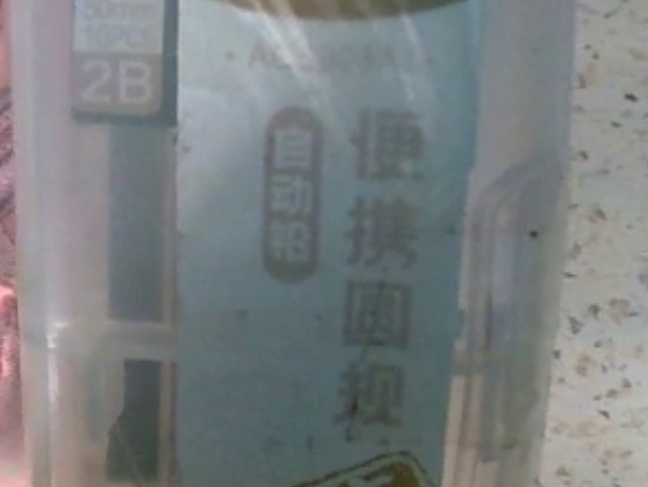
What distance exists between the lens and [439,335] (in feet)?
0.273

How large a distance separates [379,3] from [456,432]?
0.041 meters

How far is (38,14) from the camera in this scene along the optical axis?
0.274ft

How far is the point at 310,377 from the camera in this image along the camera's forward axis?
0.272 feet

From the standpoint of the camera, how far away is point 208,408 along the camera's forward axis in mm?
83

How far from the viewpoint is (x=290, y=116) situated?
8.1 cm

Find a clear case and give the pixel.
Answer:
(284,187)

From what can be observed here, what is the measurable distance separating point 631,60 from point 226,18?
12.2cm

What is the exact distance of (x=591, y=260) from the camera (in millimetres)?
181

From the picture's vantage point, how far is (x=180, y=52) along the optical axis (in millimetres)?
82

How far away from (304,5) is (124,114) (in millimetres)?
20

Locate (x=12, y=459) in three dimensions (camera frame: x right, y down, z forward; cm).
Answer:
(-5.6, 3.9, 15.0)

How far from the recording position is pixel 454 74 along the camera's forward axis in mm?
81

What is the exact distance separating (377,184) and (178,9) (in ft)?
0.081

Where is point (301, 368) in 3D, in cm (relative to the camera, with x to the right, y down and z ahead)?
(-0.2, 1.2, 8.3)
